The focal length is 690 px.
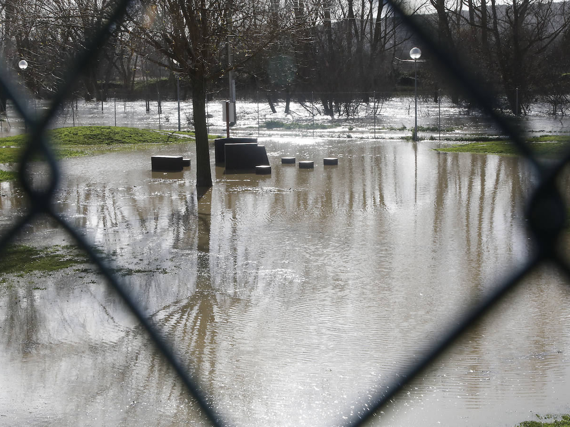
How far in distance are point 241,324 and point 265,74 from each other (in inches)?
1853

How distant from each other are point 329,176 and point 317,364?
11.4 meters

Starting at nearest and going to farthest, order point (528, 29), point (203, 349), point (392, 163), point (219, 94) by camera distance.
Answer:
point (203, 349)
point (392, 163)
point (528, 29)
point (219, 94)

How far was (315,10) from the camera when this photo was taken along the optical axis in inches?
569

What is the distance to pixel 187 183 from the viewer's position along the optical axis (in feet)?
53.4

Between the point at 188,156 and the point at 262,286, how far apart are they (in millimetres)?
14590

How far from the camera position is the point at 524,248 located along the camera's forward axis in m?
9.52

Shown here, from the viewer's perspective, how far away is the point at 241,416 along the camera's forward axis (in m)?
4.97

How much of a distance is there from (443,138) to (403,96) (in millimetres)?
28712

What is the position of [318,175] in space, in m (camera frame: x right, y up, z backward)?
(0.84, 0.96, -17.34)

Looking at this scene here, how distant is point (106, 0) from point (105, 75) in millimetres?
58542

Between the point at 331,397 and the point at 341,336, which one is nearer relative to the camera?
the point at 331,397

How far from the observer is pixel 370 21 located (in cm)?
5752

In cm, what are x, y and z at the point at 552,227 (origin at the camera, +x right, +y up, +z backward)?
(413, -22, -1069)

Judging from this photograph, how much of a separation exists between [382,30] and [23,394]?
6378 cm

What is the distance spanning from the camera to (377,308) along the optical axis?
23.7 ft

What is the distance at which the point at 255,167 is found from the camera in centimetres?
1782

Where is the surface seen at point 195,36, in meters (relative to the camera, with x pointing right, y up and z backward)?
(-1.80, 3.56, -13.79)

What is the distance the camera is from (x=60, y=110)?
42.3 m

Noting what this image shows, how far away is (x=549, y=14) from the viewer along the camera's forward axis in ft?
165

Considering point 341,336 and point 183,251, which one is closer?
point 341,336

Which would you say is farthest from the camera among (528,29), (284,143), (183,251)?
(528,29)

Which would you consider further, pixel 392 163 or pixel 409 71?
pixel 409 71
